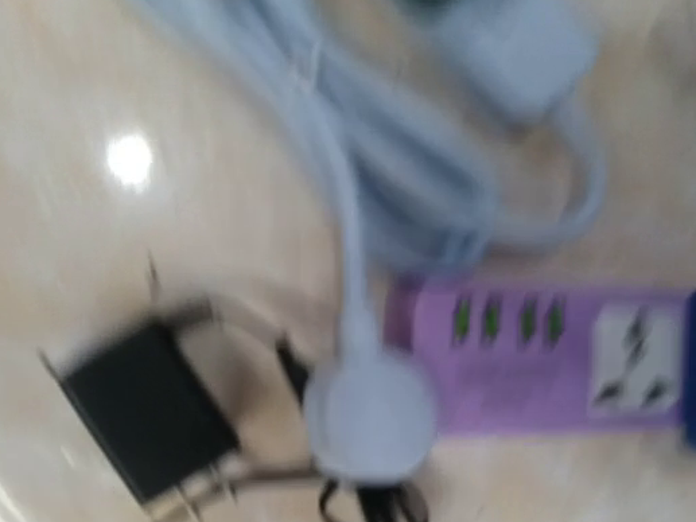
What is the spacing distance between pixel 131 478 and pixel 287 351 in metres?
0.062

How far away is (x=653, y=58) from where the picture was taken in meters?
0.258

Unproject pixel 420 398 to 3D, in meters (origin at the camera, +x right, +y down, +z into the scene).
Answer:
(0.020, 0.038, 0.189)

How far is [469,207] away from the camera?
212 mm

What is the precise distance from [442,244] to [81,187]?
11.8 centimetres

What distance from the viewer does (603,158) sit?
0.250 m

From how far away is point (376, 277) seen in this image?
22.8cm

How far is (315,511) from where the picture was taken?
221mm

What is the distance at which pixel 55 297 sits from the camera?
20.6 centimetres

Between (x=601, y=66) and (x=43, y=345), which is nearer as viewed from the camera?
(x=43, y=345)

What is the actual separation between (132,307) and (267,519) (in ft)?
0.270

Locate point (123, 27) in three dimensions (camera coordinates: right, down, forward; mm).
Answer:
(-74, -78, 215)

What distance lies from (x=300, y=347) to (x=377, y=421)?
5.0 cm

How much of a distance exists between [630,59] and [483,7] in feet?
0.256

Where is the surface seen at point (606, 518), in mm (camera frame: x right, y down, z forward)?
(99, 98, 245)

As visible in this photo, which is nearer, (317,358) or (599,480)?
(317,358)

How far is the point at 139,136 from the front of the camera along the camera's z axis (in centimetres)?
21.5

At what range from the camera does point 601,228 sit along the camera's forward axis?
248mm

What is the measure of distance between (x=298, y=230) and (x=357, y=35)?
7.2 cm

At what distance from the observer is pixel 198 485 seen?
21.2 centimetres

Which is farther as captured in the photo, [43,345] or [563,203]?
[563,203]
